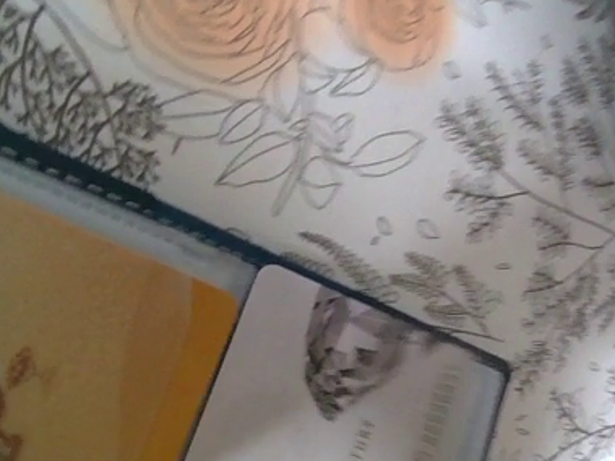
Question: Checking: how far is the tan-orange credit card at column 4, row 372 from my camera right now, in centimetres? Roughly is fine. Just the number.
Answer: 9

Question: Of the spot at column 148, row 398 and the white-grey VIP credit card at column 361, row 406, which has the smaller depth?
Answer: spot at column 148, row 398

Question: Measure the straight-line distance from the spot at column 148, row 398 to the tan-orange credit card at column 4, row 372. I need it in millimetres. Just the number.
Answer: 21

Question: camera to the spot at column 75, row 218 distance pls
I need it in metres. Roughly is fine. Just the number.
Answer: 0.10

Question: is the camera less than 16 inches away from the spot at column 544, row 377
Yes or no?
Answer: yes

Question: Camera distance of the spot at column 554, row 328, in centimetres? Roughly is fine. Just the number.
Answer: 17

